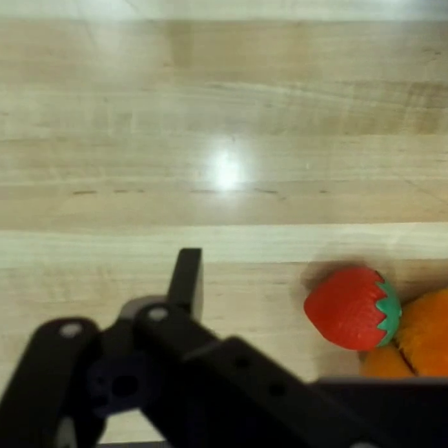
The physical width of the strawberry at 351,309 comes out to 5 centimeters.
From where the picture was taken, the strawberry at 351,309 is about 25 centimeters away.
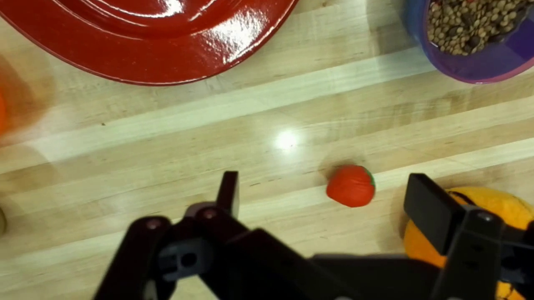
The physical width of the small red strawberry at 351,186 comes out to 5 centimeters.
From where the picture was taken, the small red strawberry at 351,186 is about 31 centimeters away.
